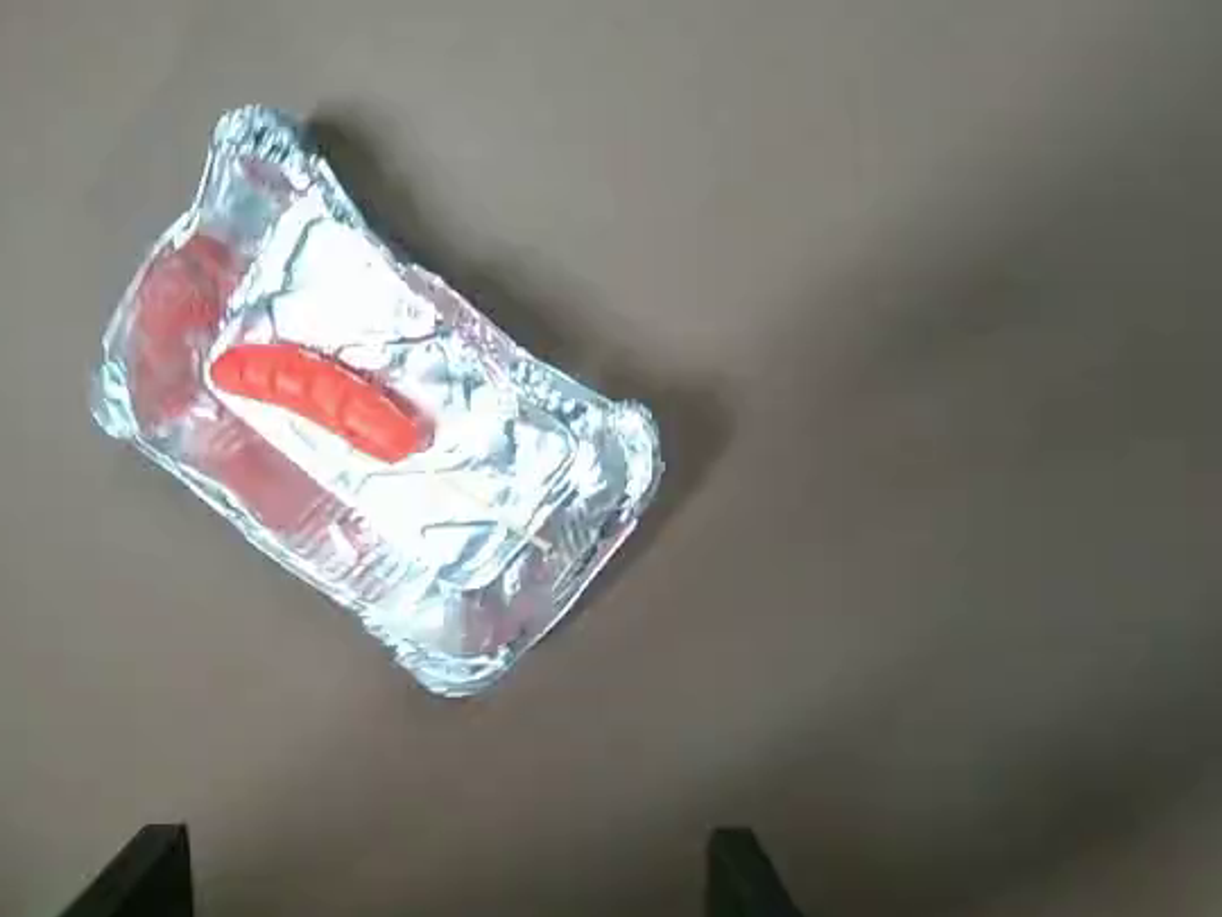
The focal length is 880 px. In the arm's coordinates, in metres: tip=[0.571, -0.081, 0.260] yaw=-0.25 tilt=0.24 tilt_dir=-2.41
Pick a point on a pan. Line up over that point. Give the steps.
Pan: at (521, 485)
Where the gripper would land: (566, 494)
Offset right in the picture: about -0.020 m
Offset up in the picture: about 0.002 m
Picture right, in the arm's axes = (cos(yaw), sin(yaw)) = (cos(-0.25), sin(-0.25)) = (0.969, -0.247)
Picture up, in the arm's axes = (-sin(yaw), cos(yaw)) = (0.247, 0.969)
Move = offset right * picture right + offset up * picture up = -0.020 * (0.969, -0.247) + 0.002 * (0.247, 0.969) = (-0.019, 0.007) m
Target = tip + move = (0.571, -0.081) + (-0.019, 0.007) = (0.552, -0.074) m
Distance to move = sqrt((-0.019)^2 + 0.007^2) = 0.02025 m
Lined up to begin with (within 0.02 m)? 0.02025 >= 0.02, so no
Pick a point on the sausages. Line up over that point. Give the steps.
Sausages: at (313, 401)
Where the gripper would land: (566, 494)
Offset right in the picture: about -0.116 m
Offset up in the picture: about 0.038 m
Picture right, in the arm's axes = (cos(yaw), sin(yaw)) = (cos(-0.25), sin(-0.25)) = (0.969, -0.247)
Picture up, in the arm's axes = (-sin(yaw), cos(yaw)) = (0.247, 0.969)
Move = offset right * picture right + offset up * picture up = -0.116 * (0.969, -0.247) + 0.038 * (0.247, 0.969) = (-0.103, 0.065) m
Target = tip + move = (0.571, -0.081) + (-0.103, 0.065) = (0.468, -0.016) m
Distance to move = sqrt((-0.103)^2 + 0.065^2) = 0.122 m
Lined up to begin with (within 0.02 m)? 0.122 >= 0.02, so no
